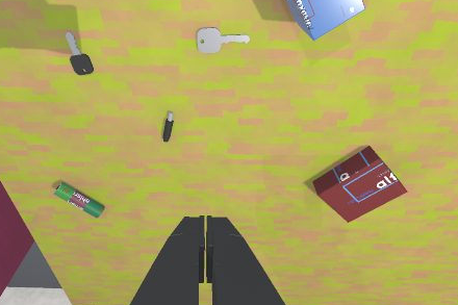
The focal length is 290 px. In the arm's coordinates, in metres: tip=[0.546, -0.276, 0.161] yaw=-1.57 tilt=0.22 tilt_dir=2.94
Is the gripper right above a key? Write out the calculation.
Key: at (217, 40)
Spot straight below the gripper: (213, 50)
Error right in the image: about 0.003 m
Error up in the image: about 0.010 m
Image right, in the arm's axes = (cos(yaw), sin(yaw)) = (cos(-1.57), sin(-1.57)) = (0.001, -1.000)
Image up, in the arm's axes = (-sin(yaw), cos(yaw)) = (1.000, 0.001)
Move = error right * image right + error up * image up = 0.003 * (0.001, -1.000) + 0.010 * (1.000, 0.001) = (0.010, -0.003) m
Target = tip + move = (0.546, -0.276) + (0.010, -0.003) = (0.556, -0.279) m
Distance to move = sqrt(0.010^2 + (-0.003)^2) = 0.010 m
Lined up (within 0.02 m)? 0.010 < 0.02, so yes
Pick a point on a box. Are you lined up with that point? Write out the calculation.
Box: at (358, 185)
Spot straight below the gripper: (213, 50)
Error right in the image: about 0.191 m
Error up in the image: about -0.152 m
Image right, in the arm's axes = (cos(yaw), sin(yaw)) = (cos(-1.57), sin(-1.57)) = (0.001, -1.000)
Image up, in the arm's axes = (-sin(yaw), cos(yaw)) = (1.000, 0.001)
Move = error right * image right + error up * image up = 0.191 * (0.001, -1.000) + (-0.152) * (1.000, 0.001) = (-0.152, -0.191) m
Target = tip + move = (0.546, -0.276) + (-0.152, -0.191) = (0.394, -0.467) m
Distance to move = sqrt((-0.152)^2 + (-0.191)^2) = 0.244 m
Lined up (within 0.02 m)? 0.244 >= 0.02, so no
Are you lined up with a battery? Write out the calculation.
Battery: at (79, 200)
Spot straight below the gripper: (213, 50)
Error right in the image: about -0.185 m
Error up in the image: about -0.211 m
Image right, in the arm's axes = (cos(yaw), sin(yaw)) = (cos(-1.57), sin(-1.57)) = (0.001, -1.000)
Image up, in the arm's axes = (-sin(yaw), cos(yaw)) = (1.000, 0.001)
Move = error right * image right + error up * image up = -0.185 * (0.001, -1.000) + (-0.211) * (1.000, 0.001) = (-0.211, 0.185) m
Target = tip + move = (0.546, -0.276) + (-0.211, 0.185) = (0.335, -0.091) m
Distance to move = sqrt((-0.211)^2 + 0.185^2) = 0.281 m
Lined up (within 0.02 m)? 0.281 >= 0.02, so no
